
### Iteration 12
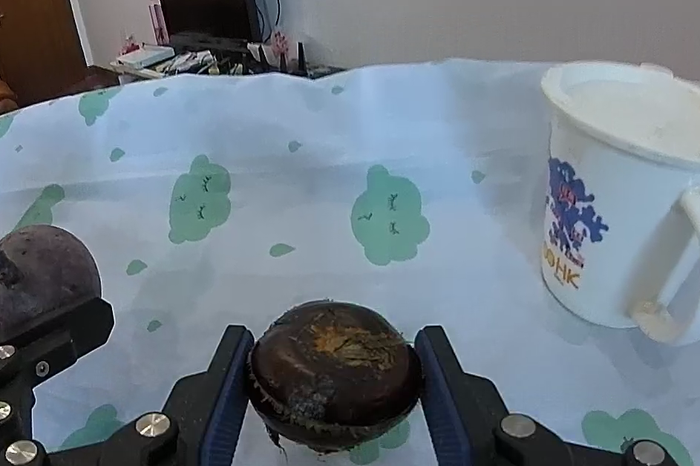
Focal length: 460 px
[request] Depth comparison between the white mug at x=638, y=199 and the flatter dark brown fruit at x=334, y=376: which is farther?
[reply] white mug
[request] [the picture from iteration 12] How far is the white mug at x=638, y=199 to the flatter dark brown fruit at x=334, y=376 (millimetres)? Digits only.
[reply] 120

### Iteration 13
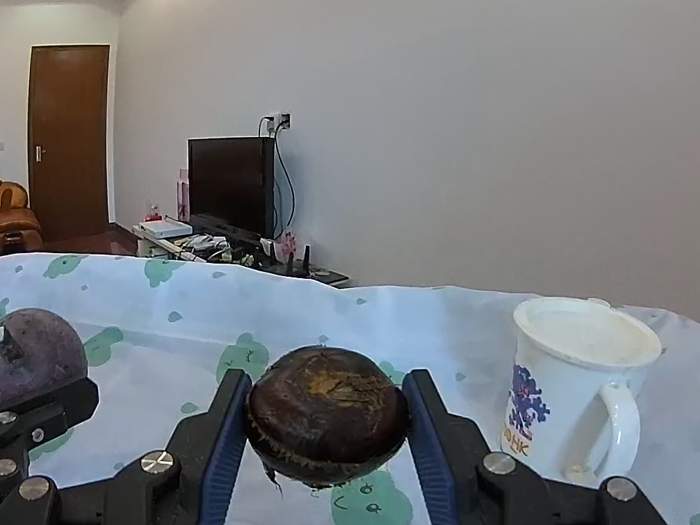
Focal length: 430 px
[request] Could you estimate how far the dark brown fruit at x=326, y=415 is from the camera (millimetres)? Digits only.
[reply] 100
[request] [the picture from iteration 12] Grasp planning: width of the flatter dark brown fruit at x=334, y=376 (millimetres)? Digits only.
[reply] 40
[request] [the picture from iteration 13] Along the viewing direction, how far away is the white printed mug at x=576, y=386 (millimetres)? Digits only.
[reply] 190
